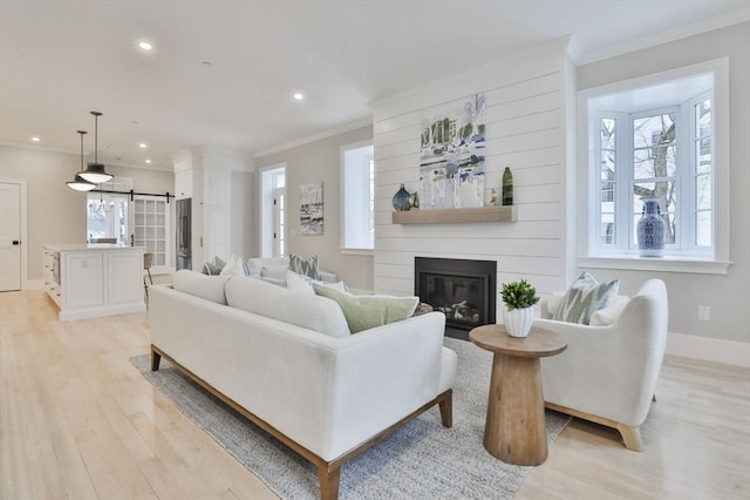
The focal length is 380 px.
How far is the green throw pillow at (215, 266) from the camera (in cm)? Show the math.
Edges: (218, 256), (207, 274)
Physical size ≈ 20.7 cm
Size in the image = √((218 - 207)² + (274 - 256)²) = 21 px
Depth = focal length · physical size / size in the image = 380 · 20.7 / 21 = 374.6 cm
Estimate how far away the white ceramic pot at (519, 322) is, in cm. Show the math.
Edges: (503, 317), (534, 317)
Physical size ≈ 15.8 cm
Size in the image = 534 - 503 = 31 px
Depth = focal length · physical size / size in the image = 380 · 15.8 / 31 = 193.7 cm
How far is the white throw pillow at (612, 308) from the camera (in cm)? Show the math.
Edges: (590, 325), (628, 296)
Physical size ≈ 26.4 cm
Size in the image = √((628 - 590)² + (325 - 296)²) = 48 px
Depth = focal length · physical size / size in the image = 380 · 26.4 / 48 = 209.0 cm
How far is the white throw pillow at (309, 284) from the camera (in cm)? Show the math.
Edges: (285, 278), (347, 292)
Physical size ≈ 36.8 cm
Size in the image = √((347 - 285)² + (292 - 278)²) = 64 px
Depth = focal length · physical size / size in the image = 380 · 36.8 / 64 = 218.5 cm
